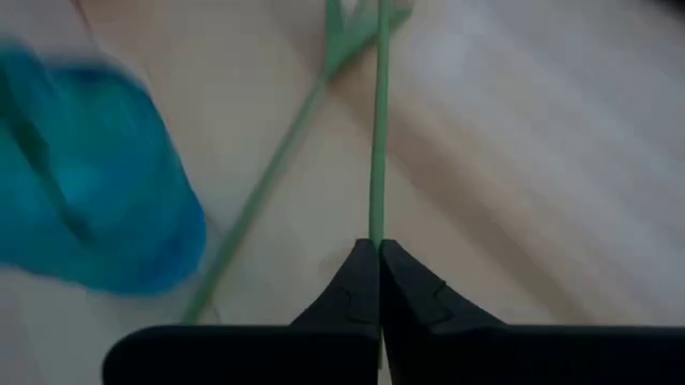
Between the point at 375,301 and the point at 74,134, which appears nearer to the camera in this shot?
the point at 375,301

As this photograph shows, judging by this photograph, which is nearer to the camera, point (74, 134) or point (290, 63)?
point (74, 134)

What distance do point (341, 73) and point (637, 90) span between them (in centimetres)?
19.1

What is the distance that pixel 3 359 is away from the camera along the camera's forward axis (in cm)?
14.0

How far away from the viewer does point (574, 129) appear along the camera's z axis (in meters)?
0.205

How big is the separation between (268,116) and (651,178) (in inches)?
8.57

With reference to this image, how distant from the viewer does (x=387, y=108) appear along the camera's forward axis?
0.210 metres

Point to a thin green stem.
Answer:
(377, 127)

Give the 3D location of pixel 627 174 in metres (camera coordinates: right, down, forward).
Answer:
(0.156, -0.011, 0.190)

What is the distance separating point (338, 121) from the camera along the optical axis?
0.669 feet

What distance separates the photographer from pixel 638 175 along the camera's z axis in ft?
0.624

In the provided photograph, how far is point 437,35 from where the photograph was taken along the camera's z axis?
244 millimetres

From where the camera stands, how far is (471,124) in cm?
20.5

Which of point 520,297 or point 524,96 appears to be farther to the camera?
point 524,96

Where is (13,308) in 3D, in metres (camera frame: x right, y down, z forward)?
(-0.144, 0.049, 0.149)

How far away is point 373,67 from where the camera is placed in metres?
0.227

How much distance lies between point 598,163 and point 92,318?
10.43 inches

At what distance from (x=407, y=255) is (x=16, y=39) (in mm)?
302
